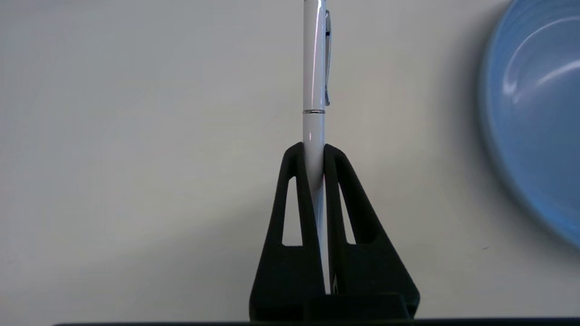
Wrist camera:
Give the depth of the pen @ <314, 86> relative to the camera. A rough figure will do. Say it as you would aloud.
one hundred twenty millimetres
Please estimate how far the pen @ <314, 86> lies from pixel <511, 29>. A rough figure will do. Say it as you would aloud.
one hundred sixty-three millimetres
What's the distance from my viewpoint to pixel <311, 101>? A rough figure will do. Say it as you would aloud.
one hundred twenty millimetres
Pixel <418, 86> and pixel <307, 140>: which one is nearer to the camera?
pixel <307, 140>
